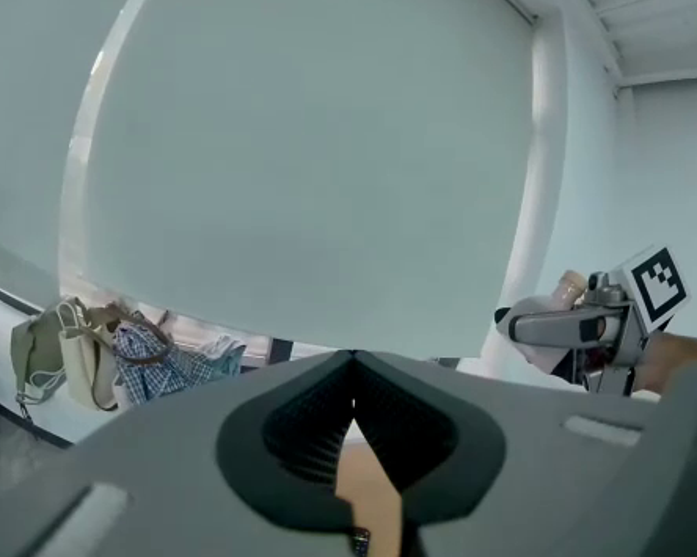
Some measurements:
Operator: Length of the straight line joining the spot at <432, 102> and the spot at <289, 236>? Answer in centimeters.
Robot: 71.1 centimeters
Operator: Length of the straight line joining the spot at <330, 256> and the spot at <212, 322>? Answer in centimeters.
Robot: 46.6 centimeters
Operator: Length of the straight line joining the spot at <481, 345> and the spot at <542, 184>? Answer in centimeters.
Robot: 81.6 centimeters
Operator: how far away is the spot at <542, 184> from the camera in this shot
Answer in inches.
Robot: 33.1 inches
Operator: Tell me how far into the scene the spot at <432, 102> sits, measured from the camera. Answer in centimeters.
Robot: 68.6 centimeters
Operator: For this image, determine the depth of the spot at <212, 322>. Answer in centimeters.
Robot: 75.9 centimeters
